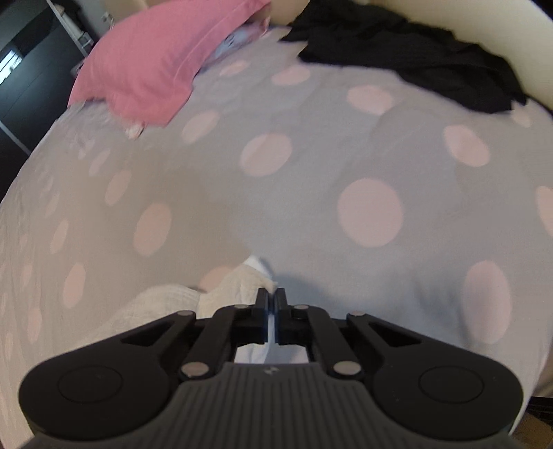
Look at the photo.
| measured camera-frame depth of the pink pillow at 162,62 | 17.1 inches |
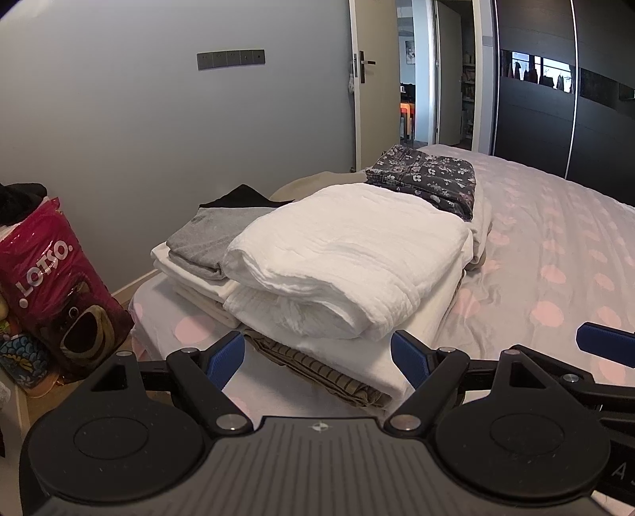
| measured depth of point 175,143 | 49.1 inches |
